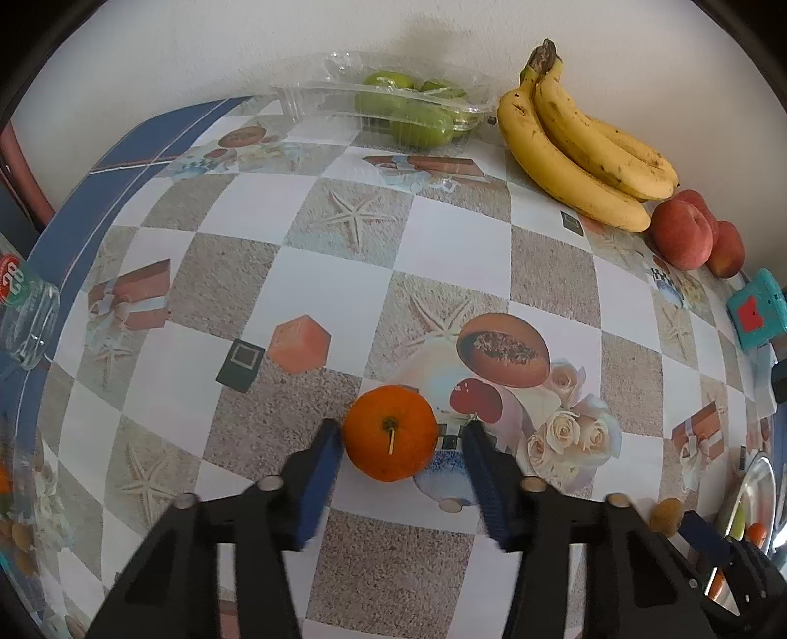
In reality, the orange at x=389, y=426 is 3.5 centimeters wide.
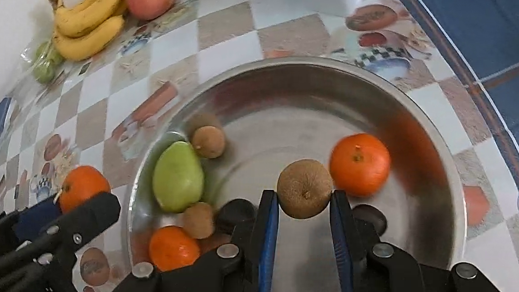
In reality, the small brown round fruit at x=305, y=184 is 2.4 centimeters wide.
